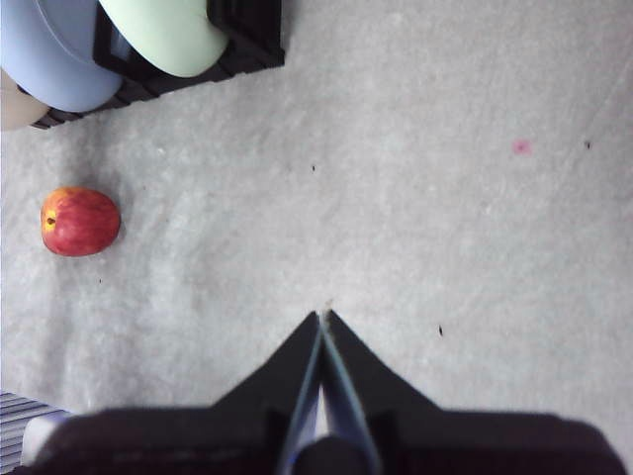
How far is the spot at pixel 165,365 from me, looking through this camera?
Roughly 44.4 cm.
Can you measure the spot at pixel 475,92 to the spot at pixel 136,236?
Roughly 36.6 cm.
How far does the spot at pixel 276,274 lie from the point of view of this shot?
Roughly 38.4 cm.
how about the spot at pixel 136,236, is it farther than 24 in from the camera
No.
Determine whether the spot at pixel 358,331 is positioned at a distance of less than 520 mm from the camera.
Yes.
